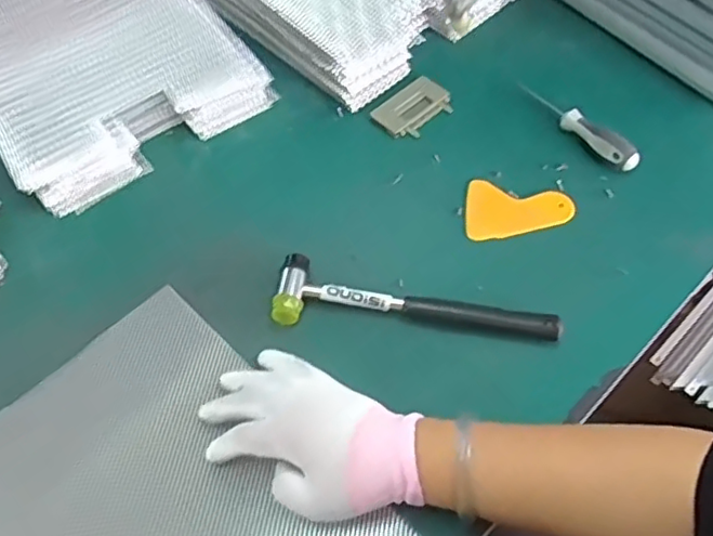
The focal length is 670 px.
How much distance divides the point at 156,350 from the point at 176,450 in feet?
0.286

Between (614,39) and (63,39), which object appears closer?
(63,39)

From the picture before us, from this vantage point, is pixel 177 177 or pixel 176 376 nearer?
pixel 176 376

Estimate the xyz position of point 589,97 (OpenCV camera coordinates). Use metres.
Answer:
(0.245, -0.179, 0.710)

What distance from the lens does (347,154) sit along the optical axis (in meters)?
0.704

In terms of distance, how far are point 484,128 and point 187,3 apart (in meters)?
0.355

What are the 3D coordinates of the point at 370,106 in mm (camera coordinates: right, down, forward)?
(15, -175, 724)

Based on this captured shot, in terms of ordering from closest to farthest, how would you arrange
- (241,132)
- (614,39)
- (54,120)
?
(54,120), (241,132), (614,39)

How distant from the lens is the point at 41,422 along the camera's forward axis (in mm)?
538

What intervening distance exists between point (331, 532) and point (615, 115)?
0.491m

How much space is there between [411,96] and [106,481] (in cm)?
47.6

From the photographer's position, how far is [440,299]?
0.602 metres

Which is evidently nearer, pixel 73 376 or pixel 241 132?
pixel 73 376

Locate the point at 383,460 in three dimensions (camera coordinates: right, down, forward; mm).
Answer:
(19, 133, 471)

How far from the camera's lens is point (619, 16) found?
772mm

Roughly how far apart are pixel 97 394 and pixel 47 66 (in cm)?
35.1

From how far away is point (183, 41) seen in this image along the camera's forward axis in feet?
2.294

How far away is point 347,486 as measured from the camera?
18.72 inches

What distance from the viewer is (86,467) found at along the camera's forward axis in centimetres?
52.8

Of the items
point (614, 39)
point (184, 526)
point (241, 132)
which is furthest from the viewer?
point (614, 39)

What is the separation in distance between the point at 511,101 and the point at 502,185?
12.0 cm

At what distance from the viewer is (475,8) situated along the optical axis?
779mm

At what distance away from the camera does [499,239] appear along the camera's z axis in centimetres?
63.7
